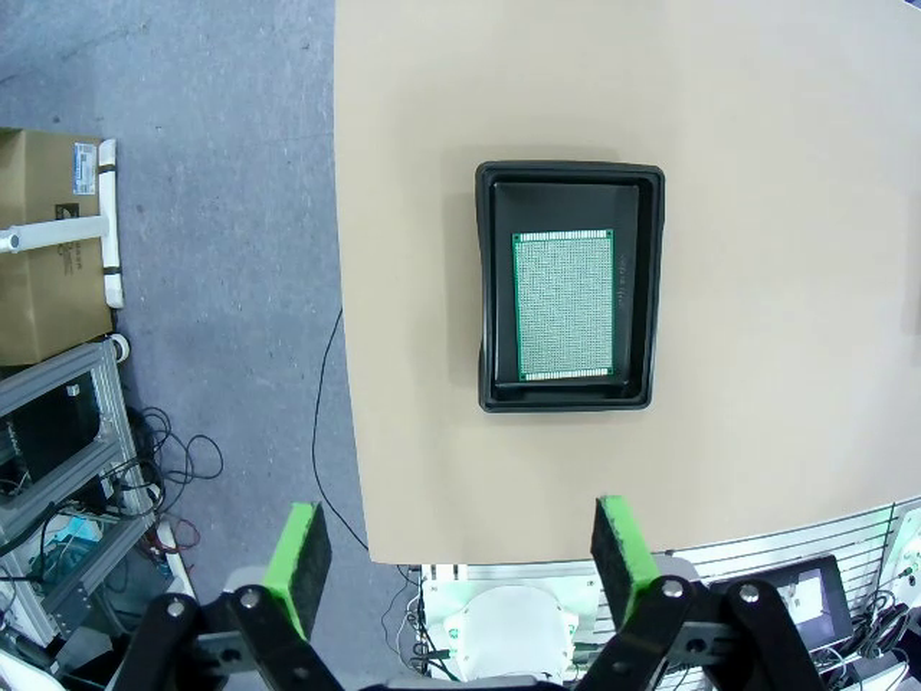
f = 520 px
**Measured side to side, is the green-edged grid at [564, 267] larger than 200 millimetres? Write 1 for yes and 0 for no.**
0

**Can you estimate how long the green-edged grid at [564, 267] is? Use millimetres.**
approx. 119 millimetres

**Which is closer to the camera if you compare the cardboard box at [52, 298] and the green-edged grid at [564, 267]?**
the green-edged grid

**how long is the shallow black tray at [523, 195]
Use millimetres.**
approx. 188 millimetres

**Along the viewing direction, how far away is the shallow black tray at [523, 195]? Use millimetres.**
approx. 381 millimetres

